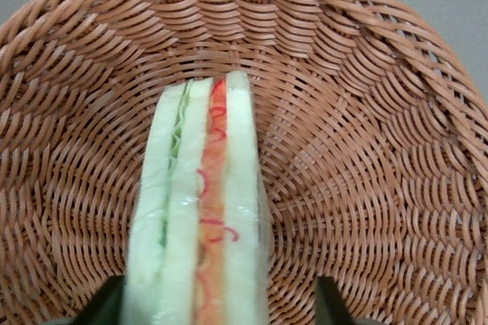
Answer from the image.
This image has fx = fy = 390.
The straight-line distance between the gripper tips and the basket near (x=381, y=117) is 13 cm.
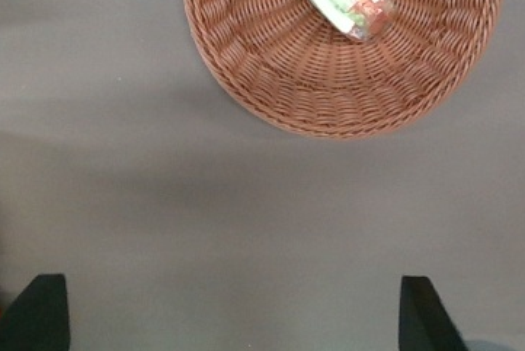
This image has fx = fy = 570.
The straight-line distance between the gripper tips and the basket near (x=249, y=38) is 43 cm.
